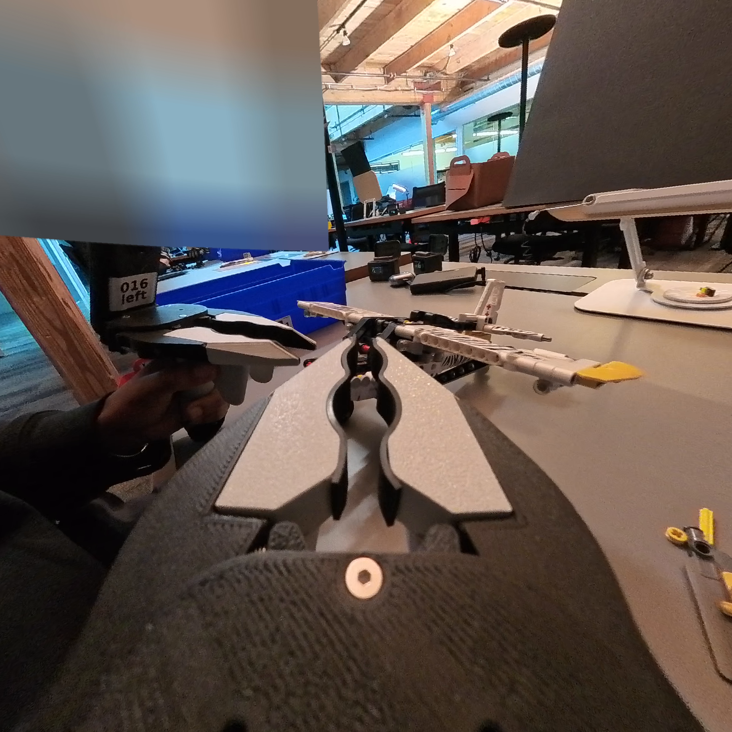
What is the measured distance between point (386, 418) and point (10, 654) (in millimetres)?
225

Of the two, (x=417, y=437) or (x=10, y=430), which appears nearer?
(x=417, y=437)

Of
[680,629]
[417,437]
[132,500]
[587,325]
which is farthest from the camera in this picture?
[587,325]

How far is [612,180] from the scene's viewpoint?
14.17 inches

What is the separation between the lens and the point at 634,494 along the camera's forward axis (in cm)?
18.4

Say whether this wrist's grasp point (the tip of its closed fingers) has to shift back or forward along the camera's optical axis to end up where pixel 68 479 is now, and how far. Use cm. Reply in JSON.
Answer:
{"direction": "forward", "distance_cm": 11.5}

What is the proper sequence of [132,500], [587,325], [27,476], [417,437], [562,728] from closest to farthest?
[562,728] → [417,437] → [27,476] → [132,500] → [587,325]

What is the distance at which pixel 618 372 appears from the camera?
136 millimetres

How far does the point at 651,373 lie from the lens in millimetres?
284

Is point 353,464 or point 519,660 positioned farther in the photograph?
point 353,464

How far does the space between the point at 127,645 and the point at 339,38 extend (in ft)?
23.55

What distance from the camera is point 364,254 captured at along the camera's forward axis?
1163mm

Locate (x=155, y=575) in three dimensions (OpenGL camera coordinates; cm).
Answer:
(-3.7, -3.6, -5.4)

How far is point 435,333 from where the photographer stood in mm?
204

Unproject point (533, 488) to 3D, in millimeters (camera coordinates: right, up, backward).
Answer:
(37, -27, -68)

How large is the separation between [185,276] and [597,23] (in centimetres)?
167.6

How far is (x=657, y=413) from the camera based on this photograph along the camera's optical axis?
0.781ft

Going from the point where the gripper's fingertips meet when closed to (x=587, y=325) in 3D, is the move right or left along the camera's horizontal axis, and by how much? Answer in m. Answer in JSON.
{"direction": "right", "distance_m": 0.283}

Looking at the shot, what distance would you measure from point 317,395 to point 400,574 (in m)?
0.06

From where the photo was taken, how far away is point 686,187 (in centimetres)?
29.8

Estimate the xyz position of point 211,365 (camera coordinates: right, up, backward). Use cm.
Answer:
(-12.4, 0.0, -24.7)

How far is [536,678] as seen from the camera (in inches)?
1.58

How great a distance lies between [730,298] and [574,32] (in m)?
0.39

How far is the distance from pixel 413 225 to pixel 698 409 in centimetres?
258.6

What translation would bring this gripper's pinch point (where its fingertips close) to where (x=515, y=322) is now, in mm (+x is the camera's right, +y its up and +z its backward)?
(213, 47, -284)

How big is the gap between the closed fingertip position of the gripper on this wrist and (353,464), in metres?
0.13
